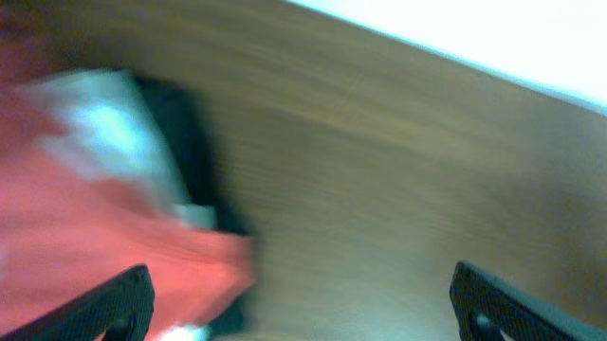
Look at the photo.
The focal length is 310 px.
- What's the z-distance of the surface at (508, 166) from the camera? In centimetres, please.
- Somewhere near 42.9 centimetres.
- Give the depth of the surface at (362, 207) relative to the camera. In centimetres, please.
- Roughly 37.5 centimetres from the viewpoint.
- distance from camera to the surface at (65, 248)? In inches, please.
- Looks like 10.5 inches.
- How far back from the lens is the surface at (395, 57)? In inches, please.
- 16.5 inches.
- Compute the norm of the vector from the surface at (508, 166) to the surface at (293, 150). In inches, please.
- Approximately 12.1 inches.
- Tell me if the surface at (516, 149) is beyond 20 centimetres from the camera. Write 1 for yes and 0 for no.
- 1
